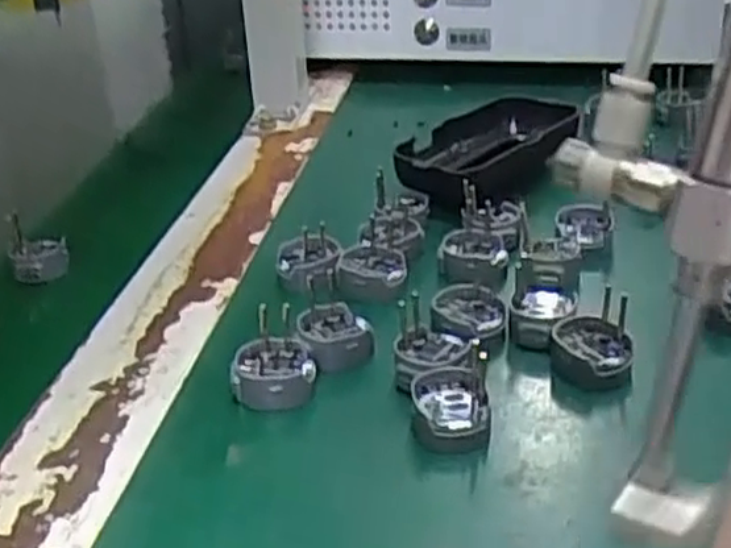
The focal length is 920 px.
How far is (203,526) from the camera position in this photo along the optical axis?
0.27 metres

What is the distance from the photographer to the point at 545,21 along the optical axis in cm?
65.2

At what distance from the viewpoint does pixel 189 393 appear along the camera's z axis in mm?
323

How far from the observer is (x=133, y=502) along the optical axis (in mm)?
277

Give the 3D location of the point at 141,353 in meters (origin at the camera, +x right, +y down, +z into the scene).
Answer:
(-0.085, 0.030, 0.348)

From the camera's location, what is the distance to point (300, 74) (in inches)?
24.13

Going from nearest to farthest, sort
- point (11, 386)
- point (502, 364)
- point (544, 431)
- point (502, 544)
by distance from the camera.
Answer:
point (502, 544)
point (544, 431)
point (502, 364)
point (11, 386)

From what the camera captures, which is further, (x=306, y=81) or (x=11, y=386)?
(x=11, y=386)

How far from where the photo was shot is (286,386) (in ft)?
1.01

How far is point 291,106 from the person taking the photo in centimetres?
58.5

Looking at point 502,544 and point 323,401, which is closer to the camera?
point 502,544

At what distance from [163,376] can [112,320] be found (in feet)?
0.16

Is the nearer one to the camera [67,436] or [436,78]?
[67,436]

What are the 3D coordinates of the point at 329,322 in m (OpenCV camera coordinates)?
(-0.013, 0.018, 0.343)

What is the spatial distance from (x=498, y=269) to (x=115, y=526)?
188 mm

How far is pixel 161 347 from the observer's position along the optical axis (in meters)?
0.35

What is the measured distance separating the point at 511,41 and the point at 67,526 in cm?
51.9

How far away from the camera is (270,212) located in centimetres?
45.5

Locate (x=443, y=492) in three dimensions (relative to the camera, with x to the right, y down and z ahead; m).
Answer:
(0.023, 0.065, 0.272)

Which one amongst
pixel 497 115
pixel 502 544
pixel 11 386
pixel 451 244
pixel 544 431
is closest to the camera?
pixel 502 544

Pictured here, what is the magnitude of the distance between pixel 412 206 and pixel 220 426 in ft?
0.54

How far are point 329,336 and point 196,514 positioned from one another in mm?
89

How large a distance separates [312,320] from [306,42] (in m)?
0.35
